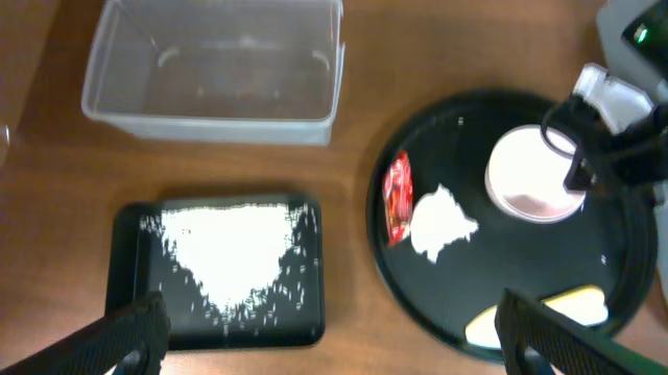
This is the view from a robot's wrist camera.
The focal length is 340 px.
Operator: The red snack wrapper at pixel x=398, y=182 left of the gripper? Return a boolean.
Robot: false
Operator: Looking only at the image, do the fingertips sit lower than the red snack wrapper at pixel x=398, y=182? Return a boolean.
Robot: true
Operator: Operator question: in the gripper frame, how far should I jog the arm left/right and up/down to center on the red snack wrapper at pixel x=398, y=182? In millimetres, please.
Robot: 80 millimetres right, 113 millimetres down
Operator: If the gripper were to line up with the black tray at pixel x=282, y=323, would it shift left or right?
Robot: left
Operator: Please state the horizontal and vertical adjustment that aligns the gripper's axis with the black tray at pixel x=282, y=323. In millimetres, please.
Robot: 67 millimetres left, 272 millimetres down
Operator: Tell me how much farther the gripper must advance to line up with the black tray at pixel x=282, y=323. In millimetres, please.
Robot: 239 millimetres
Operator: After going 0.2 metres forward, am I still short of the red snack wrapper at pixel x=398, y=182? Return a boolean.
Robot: true
